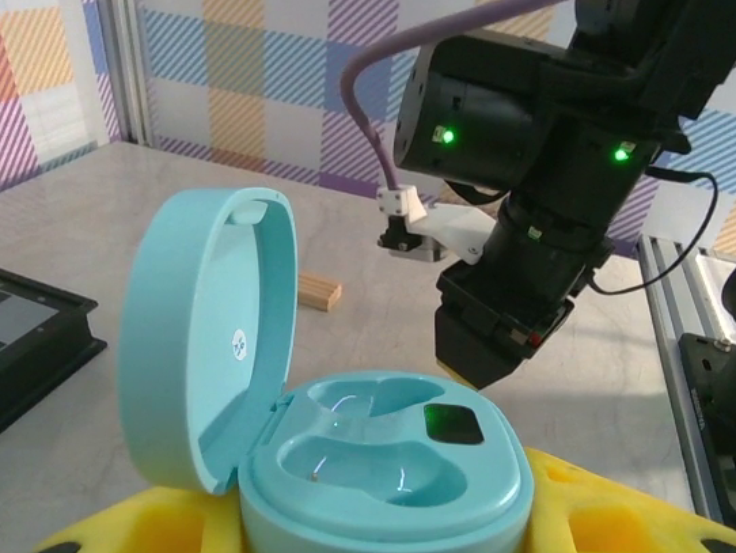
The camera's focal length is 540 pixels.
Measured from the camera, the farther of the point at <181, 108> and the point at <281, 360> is the point at <181, 108>.
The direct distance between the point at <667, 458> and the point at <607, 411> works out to 5.2 centimetres.
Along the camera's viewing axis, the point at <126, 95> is 77.5 centimetres out.
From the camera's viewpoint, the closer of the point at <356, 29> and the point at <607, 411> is the point at <607, 411>.
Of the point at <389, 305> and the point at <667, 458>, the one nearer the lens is the point at <667, 458>.
